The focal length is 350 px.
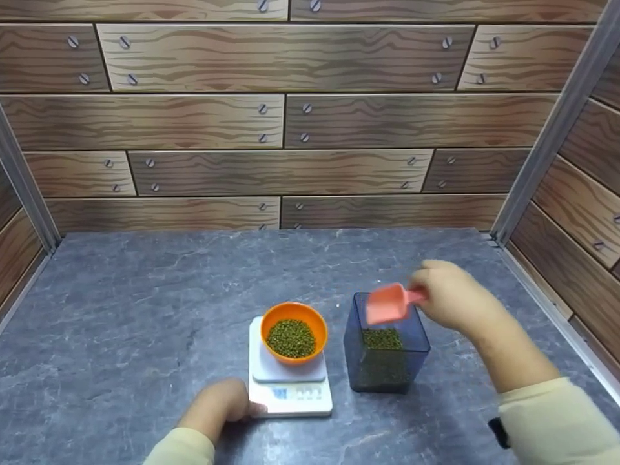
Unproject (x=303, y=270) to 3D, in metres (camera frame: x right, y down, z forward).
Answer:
(-0.016, 0.089, 0.827)

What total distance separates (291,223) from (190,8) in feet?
1.732

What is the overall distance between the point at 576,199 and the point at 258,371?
754mm

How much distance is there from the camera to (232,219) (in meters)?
0.905

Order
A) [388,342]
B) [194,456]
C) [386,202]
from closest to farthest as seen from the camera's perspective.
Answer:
[194,456], [388,342], [386,202]

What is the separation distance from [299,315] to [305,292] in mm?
144

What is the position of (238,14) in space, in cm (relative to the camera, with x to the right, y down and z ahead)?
(-12.8, -39.4, 61.5)

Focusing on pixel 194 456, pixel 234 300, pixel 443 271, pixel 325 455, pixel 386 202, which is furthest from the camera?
pixel 386 202

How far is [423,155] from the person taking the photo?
858mm

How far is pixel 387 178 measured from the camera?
884 mm

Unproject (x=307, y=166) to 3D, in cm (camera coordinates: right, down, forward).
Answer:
(-0.8, -15.6, 82.7)

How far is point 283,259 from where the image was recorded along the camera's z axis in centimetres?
84.7

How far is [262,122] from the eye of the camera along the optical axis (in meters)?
0.748

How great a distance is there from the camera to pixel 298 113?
0.746m

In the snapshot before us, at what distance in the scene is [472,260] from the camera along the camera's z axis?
0.909m

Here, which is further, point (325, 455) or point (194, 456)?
point (325, 455)

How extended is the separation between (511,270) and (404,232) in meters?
0.255

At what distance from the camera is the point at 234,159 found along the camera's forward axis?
791 millimetres

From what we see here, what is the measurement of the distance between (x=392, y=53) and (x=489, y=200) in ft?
1.621

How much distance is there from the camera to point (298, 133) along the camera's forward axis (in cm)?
77.5

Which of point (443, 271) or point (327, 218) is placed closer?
point (443, 271)

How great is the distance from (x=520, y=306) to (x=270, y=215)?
59.3 cm

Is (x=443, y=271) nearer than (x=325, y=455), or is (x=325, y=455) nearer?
(x=443, y=271)
